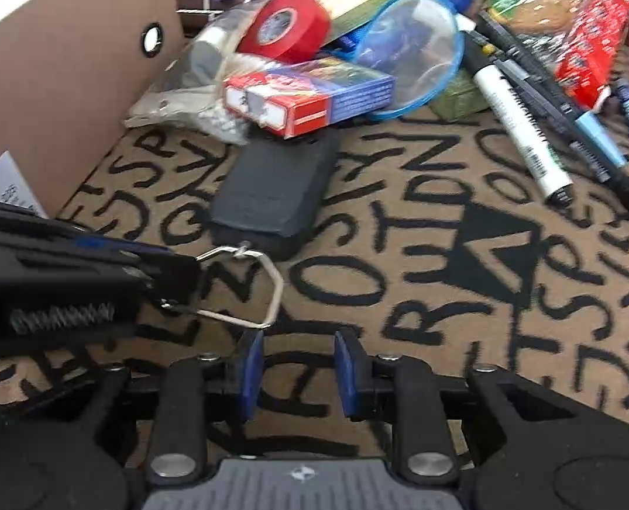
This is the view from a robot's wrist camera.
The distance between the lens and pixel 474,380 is 85 mm.
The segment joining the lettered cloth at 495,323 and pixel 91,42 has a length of 265 mm.
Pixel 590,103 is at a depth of 248 mm.
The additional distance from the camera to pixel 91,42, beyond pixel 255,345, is 102 mm.
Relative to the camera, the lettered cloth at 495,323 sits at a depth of 179 mm.
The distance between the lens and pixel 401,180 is 230 mm.
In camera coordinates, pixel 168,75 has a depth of 253 mm.
